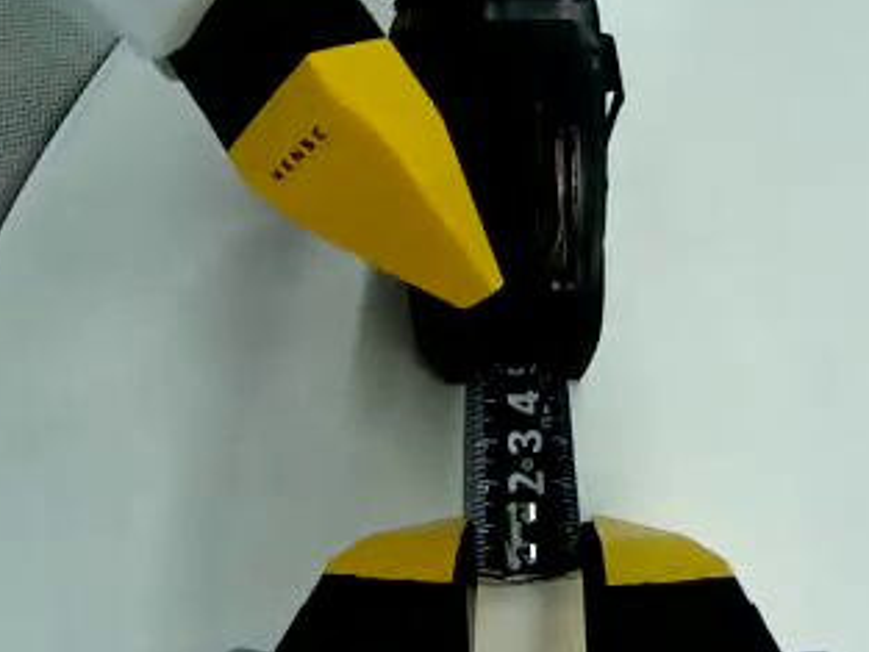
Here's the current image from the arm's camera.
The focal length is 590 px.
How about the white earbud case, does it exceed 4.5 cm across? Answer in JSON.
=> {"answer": null}
Give a pixel on the case, and its distance along the optical axis in centimeters. Answer in JSON.
=> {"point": [531, 159], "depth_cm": 11.1}
